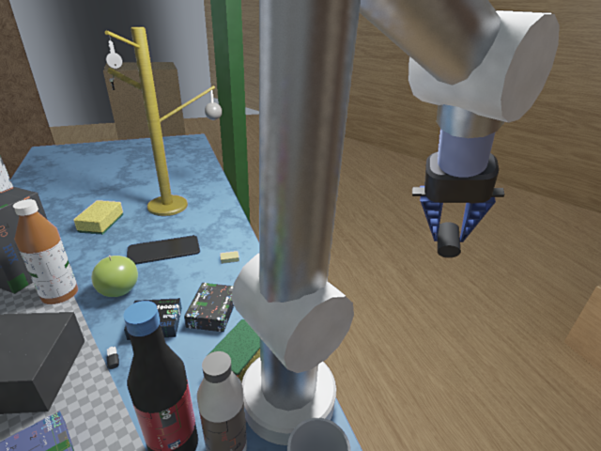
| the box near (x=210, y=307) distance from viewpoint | 25 in |
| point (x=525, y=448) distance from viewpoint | 53 in |
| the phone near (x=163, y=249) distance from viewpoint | 32 in |
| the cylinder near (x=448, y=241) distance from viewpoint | 24 in |
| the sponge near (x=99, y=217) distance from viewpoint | 34 in |
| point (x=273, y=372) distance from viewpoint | 18 in |
